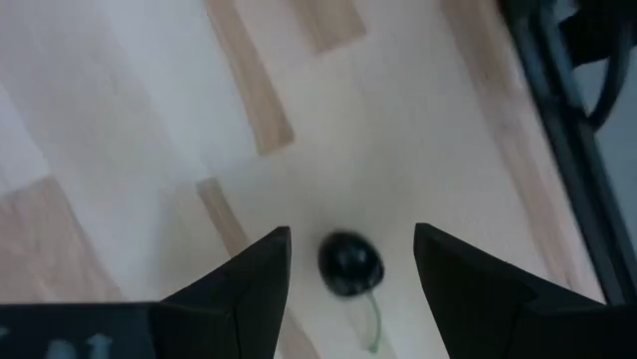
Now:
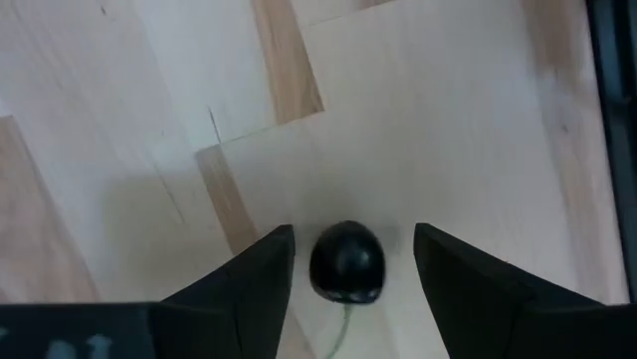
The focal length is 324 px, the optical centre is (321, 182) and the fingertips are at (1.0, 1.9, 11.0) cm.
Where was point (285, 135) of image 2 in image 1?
[267, 162]
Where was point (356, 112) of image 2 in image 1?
[325, 138]
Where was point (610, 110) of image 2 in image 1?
[545, 108]
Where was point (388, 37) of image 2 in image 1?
[345, 75]
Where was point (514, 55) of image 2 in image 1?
[452, 75]
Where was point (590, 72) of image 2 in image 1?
[522, 81]
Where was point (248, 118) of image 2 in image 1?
[235, 153]
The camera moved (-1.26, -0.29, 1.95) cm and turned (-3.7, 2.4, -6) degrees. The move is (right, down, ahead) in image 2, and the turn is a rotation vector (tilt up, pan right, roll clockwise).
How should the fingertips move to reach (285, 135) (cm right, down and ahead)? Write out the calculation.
Match in image 1: (267, 162)
Lens distortion: small
With the camera's turn undone = (267, 162) rotated by (3.7, -2.4, 6) degrees = (256, 134)
Disparity in x = 256 - 285 = -29 px
Pixels from centre = 256 - 321 = -65 px
Depth = (focal length × move right - pixels from centre × move ahead) / disparity = (324 × (-1.26) - (-65) × 1.95) / (-29) = (-408.24 - (-126.75)) / (-29) = -281.49 / (-29) = 9.7 cm
Right of the camera = (x - centre x) × depth / focal length = (285 - 321) × 9.7 / 324 = -1.1 cm
Down from the camera = (y - centre y) × depth / focal length = (135 - 182) × 9.7 / 324 = -1.4 cm
Offset = (right, down, depth) - fingertips = (-1.1, -1.4, 9.7) - (1.0, 1.9, 11.0) = (-2.1, -3.3, -1.3) cm
Between the fingers? no
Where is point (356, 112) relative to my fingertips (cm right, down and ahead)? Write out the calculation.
Match in image 1: (325, 138)
Lens distortion: small
With the camera's turn undone = (325, 138) rotated by (3.7, -2.4, 6) degrees = (317, 116)
Disparity in x = 317 - 356 = -39 px
Pixels from centre = 317 - 321 = -4 px
Depth = (focal length × move right - pixels from centre × move ahead) / disparity = (324 × (-1.26) - (-4) × 1.95) / (-39) = (-408.24 - (-7.8)) / (-39) = -400.44 / (-39) = 10.3 cm
Right of the camera = (x - centre x) × depth / focal length = (356 - 321) × 10.3 / 324 = 1.1 cm
Down from the camera = (y - centre y) × depth / focal length = (112 - 182) × 10.3 / 324 = -2.2 cm
Offset = (right, down, depth) - fingertips = (1.1, -2.2, 10.3) - (1.0, 1.9, 11.0) = (0.1, -4.1, -0.7) cm
Between the fingers? no
